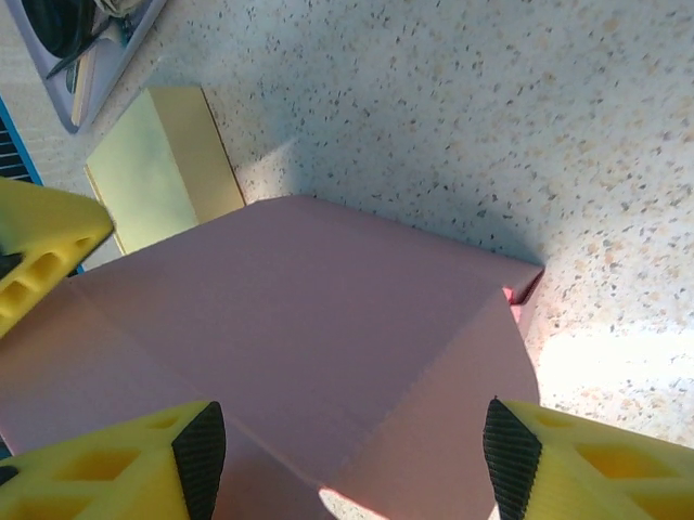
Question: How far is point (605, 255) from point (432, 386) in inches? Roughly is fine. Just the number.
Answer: 4

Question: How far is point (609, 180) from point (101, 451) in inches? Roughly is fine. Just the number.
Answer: 7

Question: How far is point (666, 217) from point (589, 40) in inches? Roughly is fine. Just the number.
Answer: 3

